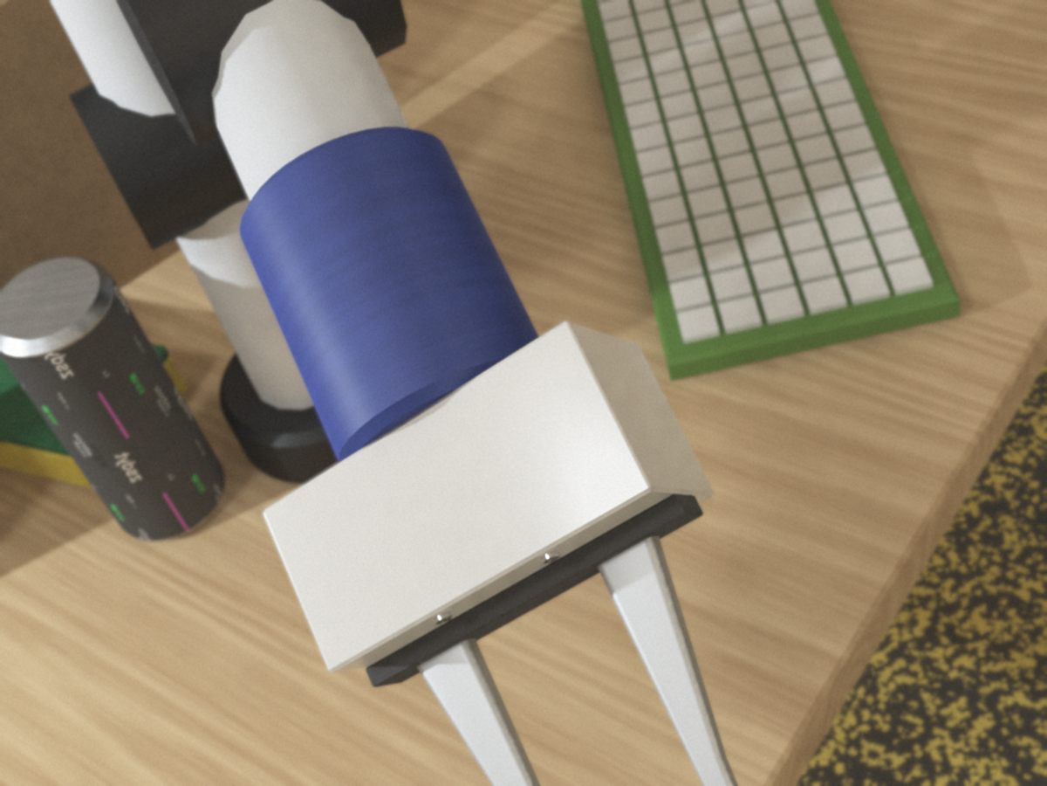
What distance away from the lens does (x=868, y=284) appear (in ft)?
2.20

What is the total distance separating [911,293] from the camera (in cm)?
66.5

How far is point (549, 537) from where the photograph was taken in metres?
0.37

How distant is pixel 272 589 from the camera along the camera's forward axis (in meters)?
0.65

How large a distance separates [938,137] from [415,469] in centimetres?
45.0

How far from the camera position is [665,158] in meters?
0.75

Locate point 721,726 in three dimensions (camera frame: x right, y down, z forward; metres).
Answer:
(0.074, 0.124, 0.565)

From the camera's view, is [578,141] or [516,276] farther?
[578,141]

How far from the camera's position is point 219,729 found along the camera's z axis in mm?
610

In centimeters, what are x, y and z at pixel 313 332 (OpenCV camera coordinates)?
(-5.5, -1.6, 39.9)

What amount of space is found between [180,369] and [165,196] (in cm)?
20.8

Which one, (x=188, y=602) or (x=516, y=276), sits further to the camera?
(x=516, y=276)

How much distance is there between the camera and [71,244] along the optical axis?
2.523 ft

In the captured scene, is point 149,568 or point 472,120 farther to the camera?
point 472,120

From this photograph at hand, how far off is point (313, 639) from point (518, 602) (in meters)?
0.26

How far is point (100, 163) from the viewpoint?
29.71 inches

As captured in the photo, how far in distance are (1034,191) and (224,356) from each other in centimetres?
39.7
